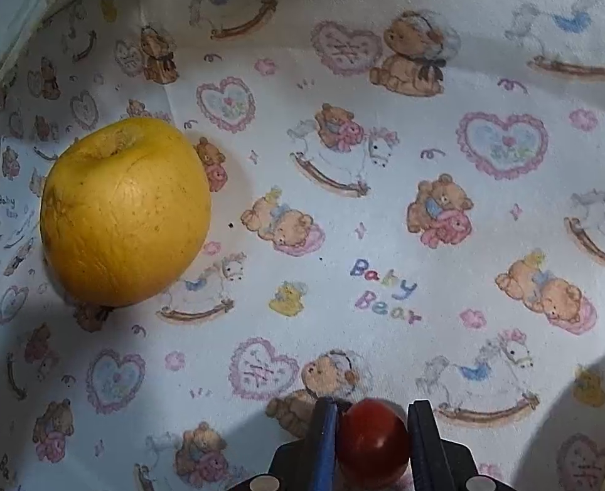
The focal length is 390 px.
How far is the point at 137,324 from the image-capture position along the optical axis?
0.175 meters

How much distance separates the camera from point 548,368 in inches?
4.79

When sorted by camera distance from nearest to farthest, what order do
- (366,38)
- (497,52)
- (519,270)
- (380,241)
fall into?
1. (497,52)
2. (366,38)
3. (519,270)
4. (380,241)

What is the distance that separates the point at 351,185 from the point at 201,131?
0.093 meters

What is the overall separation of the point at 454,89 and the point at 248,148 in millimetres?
110

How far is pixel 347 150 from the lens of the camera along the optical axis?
176 mm

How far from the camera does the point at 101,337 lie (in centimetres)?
17.5

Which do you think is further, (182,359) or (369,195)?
(369,195)

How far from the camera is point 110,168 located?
142 millimetres

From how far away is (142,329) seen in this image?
172mm

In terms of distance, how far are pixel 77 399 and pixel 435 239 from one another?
0.187m

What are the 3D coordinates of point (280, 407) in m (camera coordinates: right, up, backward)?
(-0.010, -0.060, -0.134)

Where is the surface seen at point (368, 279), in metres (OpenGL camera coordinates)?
(0.029, -0.015, -0.167)

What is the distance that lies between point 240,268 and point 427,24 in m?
0.133

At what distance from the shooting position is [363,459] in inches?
3.81

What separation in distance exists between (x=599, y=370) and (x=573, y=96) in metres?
0.109

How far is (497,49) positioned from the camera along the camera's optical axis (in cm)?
10.8

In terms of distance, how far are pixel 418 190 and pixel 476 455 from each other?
0.375 feet

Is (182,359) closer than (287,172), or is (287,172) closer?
(182,359)

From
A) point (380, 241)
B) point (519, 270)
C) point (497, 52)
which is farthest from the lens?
point (380, 241)

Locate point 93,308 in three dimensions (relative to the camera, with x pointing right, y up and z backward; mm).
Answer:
(-118, -29, -190)

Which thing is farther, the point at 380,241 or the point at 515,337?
the point at 380,241

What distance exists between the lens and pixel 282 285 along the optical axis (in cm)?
17.3
